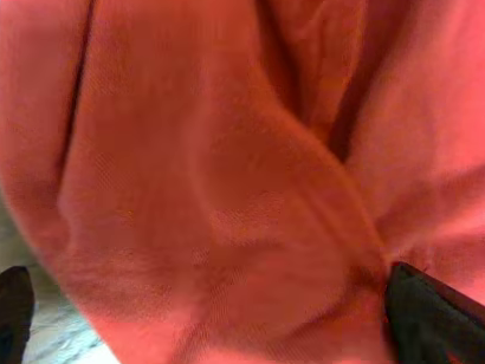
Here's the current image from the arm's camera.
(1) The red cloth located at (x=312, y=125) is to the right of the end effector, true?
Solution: Yes
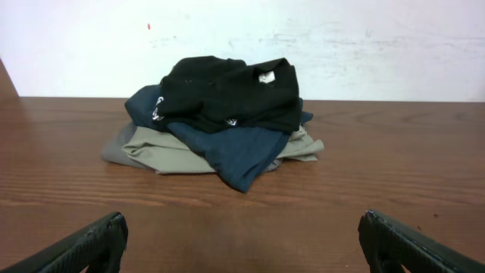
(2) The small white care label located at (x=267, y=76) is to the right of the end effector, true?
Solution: Yes
